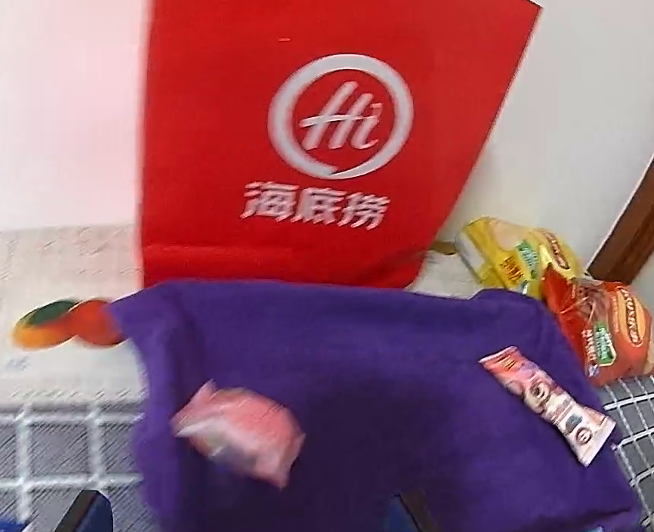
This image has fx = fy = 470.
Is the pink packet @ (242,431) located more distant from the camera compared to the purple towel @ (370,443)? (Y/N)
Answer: N.
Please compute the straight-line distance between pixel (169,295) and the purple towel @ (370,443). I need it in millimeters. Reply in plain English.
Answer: My estimate is 158 mm.
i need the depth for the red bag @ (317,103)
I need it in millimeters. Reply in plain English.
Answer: Maybe 256 mm.
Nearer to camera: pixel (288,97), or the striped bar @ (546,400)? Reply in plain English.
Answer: Pixel (288,97) is nearer the lens.
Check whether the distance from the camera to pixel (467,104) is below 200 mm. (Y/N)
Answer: N.
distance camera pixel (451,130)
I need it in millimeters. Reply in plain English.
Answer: Looks like 293 mm.
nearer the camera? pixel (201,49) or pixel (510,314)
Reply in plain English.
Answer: The nearer one is pixel (201,49).
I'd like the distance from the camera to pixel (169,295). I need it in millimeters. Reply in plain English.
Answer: Somewhere near 278 mm.
